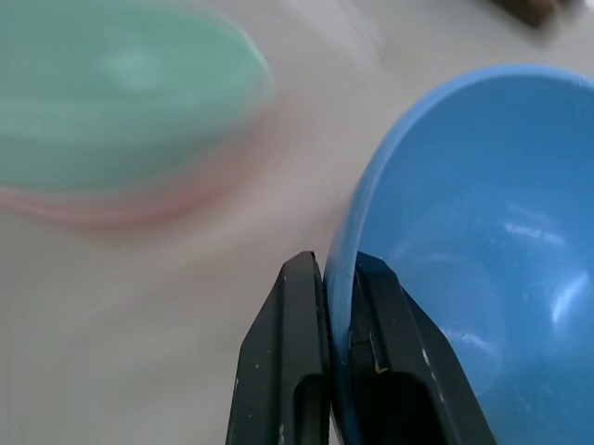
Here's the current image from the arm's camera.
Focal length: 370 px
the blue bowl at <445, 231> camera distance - 13 centimetres.
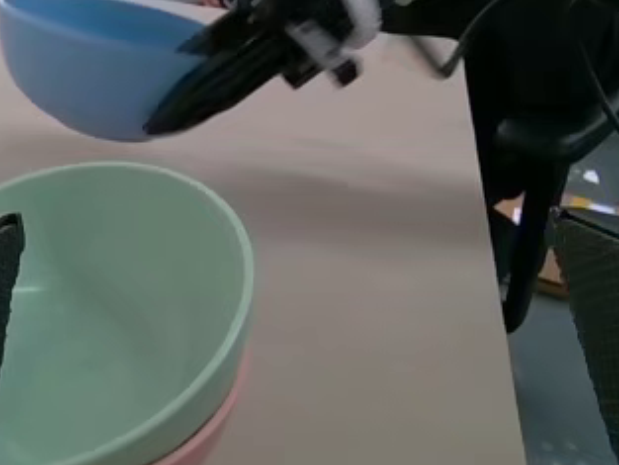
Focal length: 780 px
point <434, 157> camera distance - 51 centimetres.
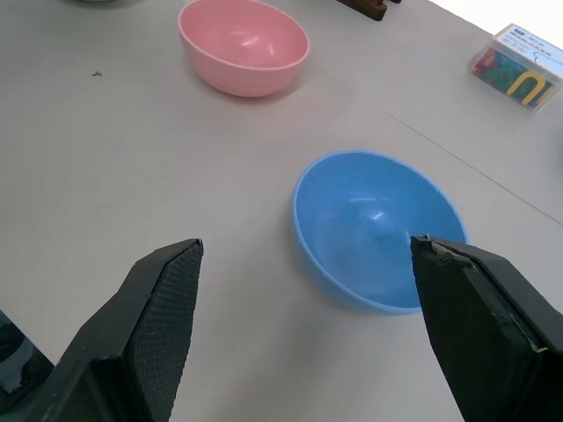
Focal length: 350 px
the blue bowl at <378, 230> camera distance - 29 centimetres.
